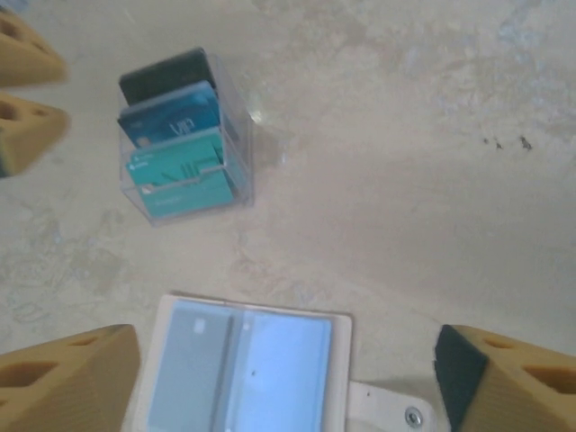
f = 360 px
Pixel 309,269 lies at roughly two hundred seventy-one millimetres from the camera.
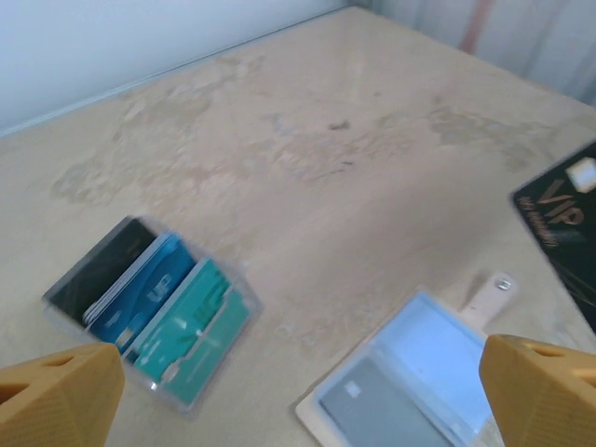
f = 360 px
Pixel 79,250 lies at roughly three hundred sixty-three millimetres from the camera.
